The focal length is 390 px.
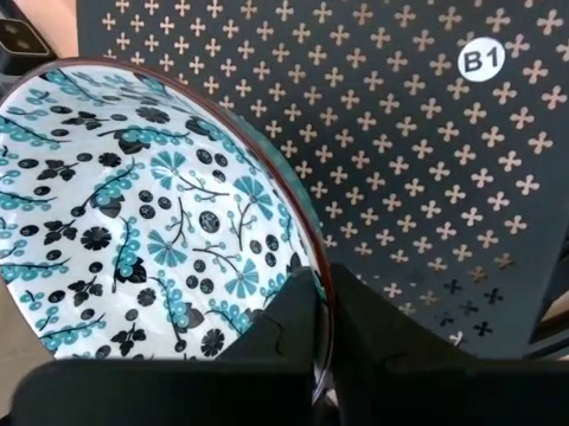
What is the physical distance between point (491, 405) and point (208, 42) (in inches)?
6.87

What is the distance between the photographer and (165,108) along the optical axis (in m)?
0.117

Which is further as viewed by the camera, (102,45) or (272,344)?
(102,45)

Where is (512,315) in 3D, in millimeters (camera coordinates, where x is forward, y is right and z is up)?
(165, 99, -44)

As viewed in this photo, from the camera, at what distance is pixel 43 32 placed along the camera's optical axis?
385 mm

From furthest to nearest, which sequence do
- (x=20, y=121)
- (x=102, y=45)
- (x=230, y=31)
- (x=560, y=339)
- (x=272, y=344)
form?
1. (x=560, y=339)
2. (x=102, y=45)
3. (x=230, y=31)
4. (x=20, y=121)
5. (x=272, y=344)

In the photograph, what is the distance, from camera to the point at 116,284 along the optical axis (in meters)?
0.156

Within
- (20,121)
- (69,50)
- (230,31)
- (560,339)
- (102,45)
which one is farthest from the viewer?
(69,50)

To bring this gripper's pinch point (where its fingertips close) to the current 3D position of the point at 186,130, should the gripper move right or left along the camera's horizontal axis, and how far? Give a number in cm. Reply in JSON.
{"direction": "left", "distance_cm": 4.1}

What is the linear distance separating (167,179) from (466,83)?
12.1 centimetres

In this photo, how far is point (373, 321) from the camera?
0.231 ft

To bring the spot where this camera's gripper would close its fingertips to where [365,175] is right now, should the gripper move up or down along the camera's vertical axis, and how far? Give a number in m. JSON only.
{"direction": "up", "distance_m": 0.036}

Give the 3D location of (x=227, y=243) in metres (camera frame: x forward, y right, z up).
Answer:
(0.148, -0.023, -0.012)

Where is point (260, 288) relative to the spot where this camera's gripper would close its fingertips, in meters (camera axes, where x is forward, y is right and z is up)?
(0.033, -0.017, -0.009)

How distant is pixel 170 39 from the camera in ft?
0.581

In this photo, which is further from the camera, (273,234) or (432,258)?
(432,258)

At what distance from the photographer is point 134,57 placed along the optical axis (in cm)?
18.6

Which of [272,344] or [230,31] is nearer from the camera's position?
[272,344]

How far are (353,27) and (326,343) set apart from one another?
0.122 m

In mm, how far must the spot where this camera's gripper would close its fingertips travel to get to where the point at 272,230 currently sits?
30

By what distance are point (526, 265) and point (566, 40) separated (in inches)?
3.38

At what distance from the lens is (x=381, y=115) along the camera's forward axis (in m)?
0.159

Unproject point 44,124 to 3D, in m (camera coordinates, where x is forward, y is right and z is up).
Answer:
(0.120, -0.077, 0.028)

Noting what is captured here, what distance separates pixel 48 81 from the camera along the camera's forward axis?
0.334 feet

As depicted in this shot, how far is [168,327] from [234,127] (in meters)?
0.101

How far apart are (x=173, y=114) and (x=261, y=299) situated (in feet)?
0.239

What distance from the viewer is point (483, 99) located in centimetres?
14.7
